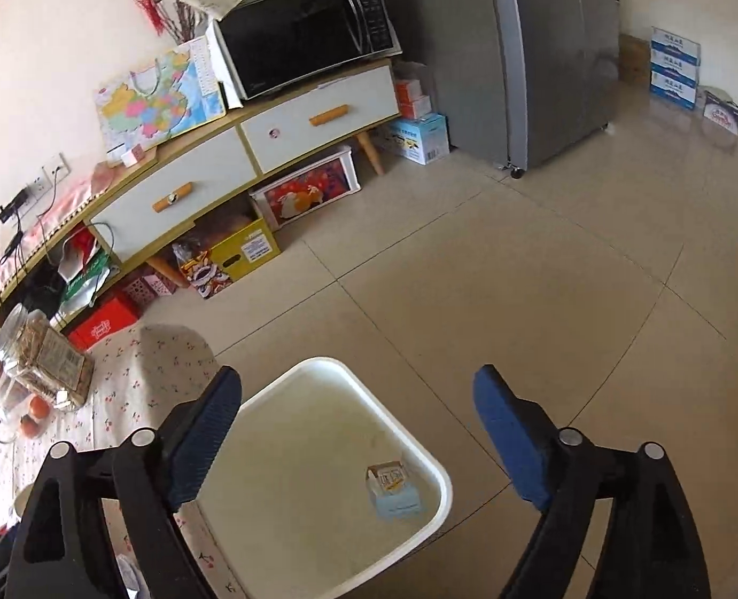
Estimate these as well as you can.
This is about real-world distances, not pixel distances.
Question: how far between the spot at pixel (452, 395) and the spot at pixel (472, 163)
Answer in a sentence.
Answer: The distance from the spot at pixel (452, 395) to the spot at pixel (472, 163) is 80.2 cm.

Question: I wonder if the spot at pixel (312, 88) is further away from the camera than the spot at pixel (452, 395).
Answer: yes

Question: Could you estimate how far the spot at pixel (370, 297) is from the camera? Answer in a sentence.
Answer: From where the picture was taken, the spot at pixel (370, 297) is about 74.7 cm away.

Question: Of the spot at pixel (472, 163) and the spot at pixel (135, 67), which has the smaller depth? Answer in a sentence.
Answer: Looking at the spot at pixel (472, 163) and the spot at pixel (135, 67), what sits nearer the lens is the spot at pixel (135, 67).

Question: How far from the spot at pixel (497, 217) is the spot at pixel (133, 281)? Answer in a sentence.
Answer: As the crow flies, the spot at pixel (133, 281) to the spot at pixel (497, 217) is 112.8 cm.

Question: what is distance of the spot at pixel (497, 217) to the camera
Answer in a sentence.
Answer: The camera sees the spot at pixel (497, 217) at a depth of 82.3 cm.

